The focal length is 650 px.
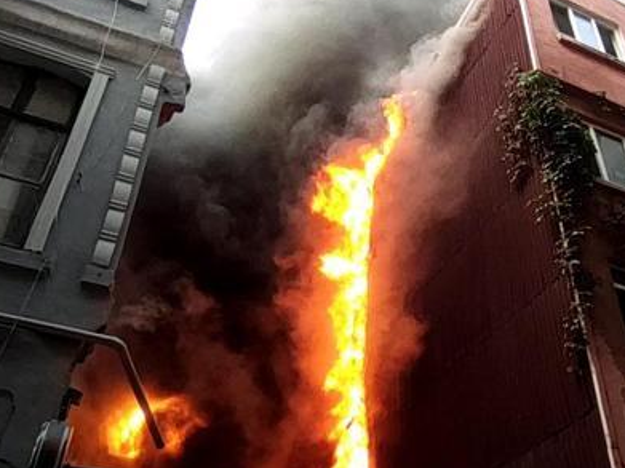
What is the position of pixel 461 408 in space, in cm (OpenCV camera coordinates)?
(261, 305, 1117)

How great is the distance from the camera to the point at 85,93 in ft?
25.0

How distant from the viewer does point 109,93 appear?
7550mm

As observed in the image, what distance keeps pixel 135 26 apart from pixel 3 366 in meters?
4.44

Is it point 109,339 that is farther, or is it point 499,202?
point 499,202

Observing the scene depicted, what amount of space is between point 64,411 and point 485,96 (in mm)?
10695

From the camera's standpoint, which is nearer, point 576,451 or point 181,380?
point 576,451

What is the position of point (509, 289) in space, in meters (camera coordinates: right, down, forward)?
(3.36, 0.95, 10.81)

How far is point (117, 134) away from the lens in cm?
722

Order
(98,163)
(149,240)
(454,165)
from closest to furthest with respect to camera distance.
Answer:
1. (98,163)
2. (454,165)
3. (149,240)

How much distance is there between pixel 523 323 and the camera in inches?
398

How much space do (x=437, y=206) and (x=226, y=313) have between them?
6.77 meters

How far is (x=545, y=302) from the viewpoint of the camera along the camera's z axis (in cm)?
967

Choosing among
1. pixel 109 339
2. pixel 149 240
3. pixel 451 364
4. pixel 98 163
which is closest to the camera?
pixel 109 339

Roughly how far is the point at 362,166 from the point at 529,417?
9202mm

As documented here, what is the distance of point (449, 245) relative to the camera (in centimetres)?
1337

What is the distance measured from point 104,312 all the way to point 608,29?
45.0 ft

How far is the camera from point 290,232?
17.6 m

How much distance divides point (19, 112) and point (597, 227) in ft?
26.7

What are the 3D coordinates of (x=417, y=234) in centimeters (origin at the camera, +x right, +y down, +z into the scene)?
(246, 0, 1492)

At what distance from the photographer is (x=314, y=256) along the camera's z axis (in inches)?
645

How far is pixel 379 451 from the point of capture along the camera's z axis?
13623 mm

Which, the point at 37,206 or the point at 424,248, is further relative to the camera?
the point at 424,248
